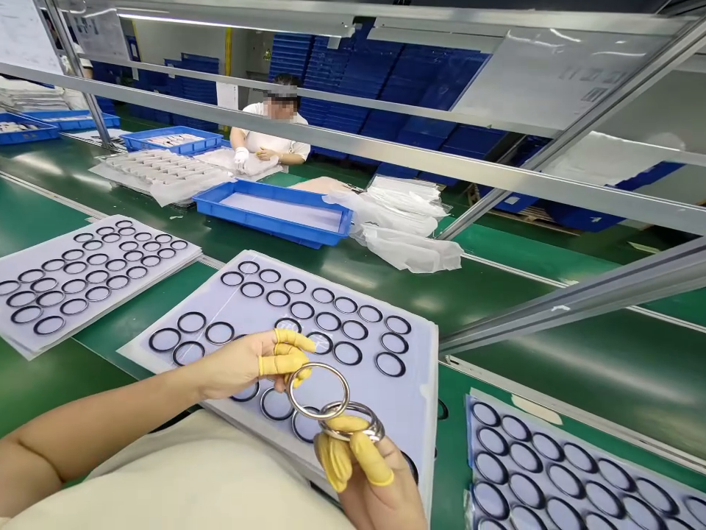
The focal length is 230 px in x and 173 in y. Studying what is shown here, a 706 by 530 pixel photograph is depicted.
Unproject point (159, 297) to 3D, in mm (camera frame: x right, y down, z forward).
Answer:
(-519, 124, 512)

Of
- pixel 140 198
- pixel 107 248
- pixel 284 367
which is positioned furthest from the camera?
pixel 140 198

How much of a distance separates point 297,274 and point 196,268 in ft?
1.173

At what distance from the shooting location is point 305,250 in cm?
101.5

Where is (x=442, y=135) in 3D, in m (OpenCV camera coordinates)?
(0.894, -1.879, 3.023)

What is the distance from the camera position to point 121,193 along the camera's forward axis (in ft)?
2.582

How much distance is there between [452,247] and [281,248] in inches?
25.25

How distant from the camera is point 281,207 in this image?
3.285 ft

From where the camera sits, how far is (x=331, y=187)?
1.436 metres

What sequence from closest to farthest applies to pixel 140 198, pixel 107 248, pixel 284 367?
pixel 284 367
pixel 107 248
pixel 140 198

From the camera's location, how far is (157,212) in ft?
2.627

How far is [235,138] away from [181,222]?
2.572 feet

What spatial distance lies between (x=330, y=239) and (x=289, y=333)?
1.954 ft

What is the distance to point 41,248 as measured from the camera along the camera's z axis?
1.336 feet

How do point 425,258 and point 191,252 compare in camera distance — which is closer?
point 191,252

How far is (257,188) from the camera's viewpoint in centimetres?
96.1

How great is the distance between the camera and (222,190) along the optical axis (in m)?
0.839

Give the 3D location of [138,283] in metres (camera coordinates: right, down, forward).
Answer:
(-0.558, 0.070, 0.474)

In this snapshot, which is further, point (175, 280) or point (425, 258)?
point (425, 258)

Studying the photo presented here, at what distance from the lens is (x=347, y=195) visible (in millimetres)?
950

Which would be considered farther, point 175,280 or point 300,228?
point 300,228

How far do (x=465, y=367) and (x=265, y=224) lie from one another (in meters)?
0.776

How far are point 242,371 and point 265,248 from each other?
853mm
